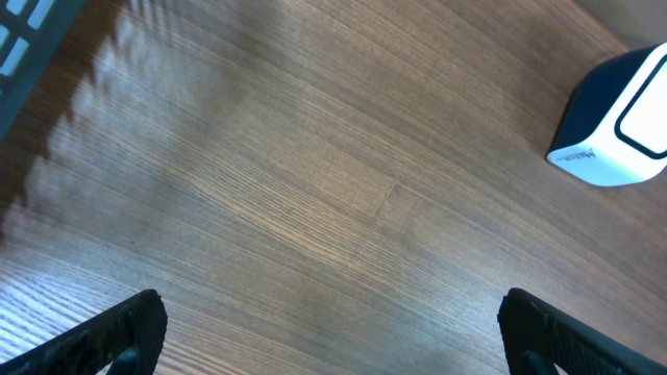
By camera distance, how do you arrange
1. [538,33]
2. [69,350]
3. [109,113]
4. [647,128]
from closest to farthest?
[69,350]
[109,113]
[647,128]
[538,33]

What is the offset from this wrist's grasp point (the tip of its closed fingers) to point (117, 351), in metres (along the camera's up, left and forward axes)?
(-0.003, 0.048, -0.020)

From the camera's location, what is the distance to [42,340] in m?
0.27

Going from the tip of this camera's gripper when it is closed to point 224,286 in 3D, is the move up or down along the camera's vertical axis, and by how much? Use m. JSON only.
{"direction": "down", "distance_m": 0.054}

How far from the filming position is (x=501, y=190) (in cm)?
36.1

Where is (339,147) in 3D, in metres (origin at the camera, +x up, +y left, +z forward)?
(0.039, -0.005, 0.323)

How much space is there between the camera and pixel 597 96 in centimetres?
33.1

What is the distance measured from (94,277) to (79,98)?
14.8 cm

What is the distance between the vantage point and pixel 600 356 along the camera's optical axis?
6.1 centimetres

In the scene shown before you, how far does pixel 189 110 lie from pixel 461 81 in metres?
0.27

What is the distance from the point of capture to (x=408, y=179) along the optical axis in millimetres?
338

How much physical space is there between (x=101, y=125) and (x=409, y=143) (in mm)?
275

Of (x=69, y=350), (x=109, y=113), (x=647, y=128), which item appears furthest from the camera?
(x=647, y=128)

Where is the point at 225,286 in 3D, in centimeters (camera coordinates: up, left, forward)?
(-8.8, 9.7, 30.0)

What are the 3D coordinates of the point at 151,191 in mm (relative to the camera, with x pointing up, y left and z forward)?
(-2, 156, 287)

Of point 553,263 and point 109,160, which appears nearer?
point 109,160

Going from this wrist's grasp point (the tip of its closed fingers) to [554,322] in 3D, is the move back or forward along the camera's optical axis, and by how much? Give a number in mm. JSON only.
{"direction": "back", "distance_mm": 22}

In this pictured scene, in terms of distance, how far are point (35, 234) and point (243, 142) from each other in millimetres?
180

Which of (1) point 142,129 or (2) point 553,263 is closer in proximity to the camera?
(1) point 142,129

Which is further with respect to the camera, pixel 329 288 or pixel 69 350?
pixel 329 288

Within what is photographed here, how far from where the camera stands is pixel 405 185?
1.107 ft

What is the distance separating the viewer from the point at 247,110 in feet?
1.00

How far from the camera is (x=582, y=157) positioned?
339 millimetres

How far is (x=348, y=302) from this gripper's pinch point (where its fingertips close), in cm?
24.2

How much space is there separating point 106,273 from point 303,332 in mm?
177

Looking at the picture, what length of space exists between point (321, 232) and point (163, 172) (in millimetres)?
149

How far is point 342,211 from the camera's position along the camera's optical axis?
32.3cm
